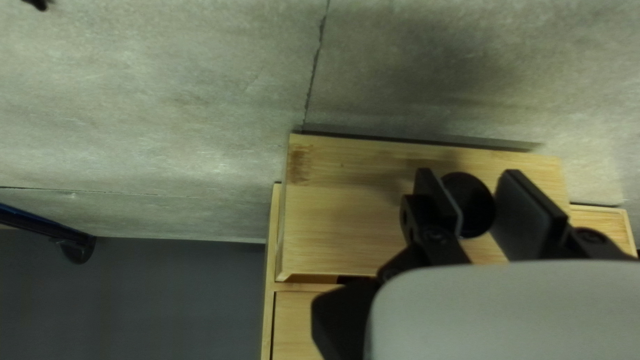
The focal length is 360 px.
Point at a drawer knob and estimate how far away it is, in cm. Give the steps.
Location: (475, 199)
Edge pixels: (461, 172), (482, 233)
Apparent size = sqrt((482 - 461)^2 + (233 - 172)^2) = 65 px
Real size ≈ 2.9 cm
Depth = focal length * real size / apparent size = 360 * 2.9 / 65 = 16.1 cm
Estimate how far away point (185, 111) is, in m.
0.185
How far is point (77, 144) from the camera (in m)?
0.230
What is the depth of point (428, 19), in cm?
12.0
